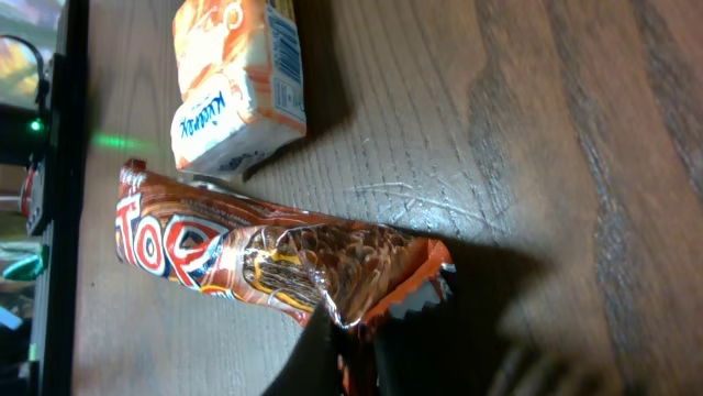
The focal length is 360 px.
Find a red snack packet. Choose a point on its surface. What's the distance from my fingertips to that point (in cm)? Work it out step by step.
Where the fingertips would meet: pixel (347, 327), depth ≈ 9.5 cm
Red snack packet: pixel (257, 252), depth ≈ 9.1 cm
Forward = object depth − fingertip depth = 9.1 − 9.5 = -0.4 cm
Right of the fingertips ≈ -2.3 cm
Down from the fingertips ≈ -2.1 cm
Distance = √(forward² + right² + down²) = √((-0.4)² + (-2.3)² + (-2.1)²) = 3.1 cm
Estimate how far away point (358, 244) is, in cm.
8.6
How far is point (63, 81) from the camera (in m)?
0.396
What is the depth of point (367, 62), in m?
0.115
